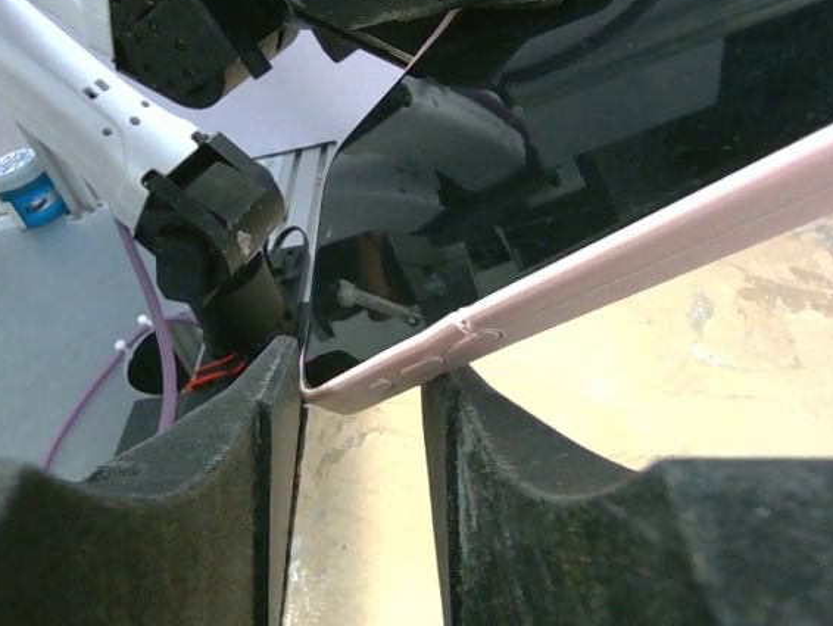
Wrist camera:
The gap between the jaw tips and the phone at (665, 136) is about 9 centimeters.
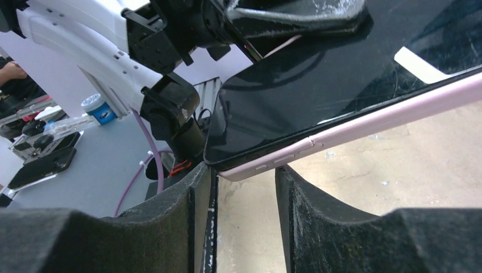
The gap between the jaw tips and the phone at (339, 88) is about 7 centimeters.
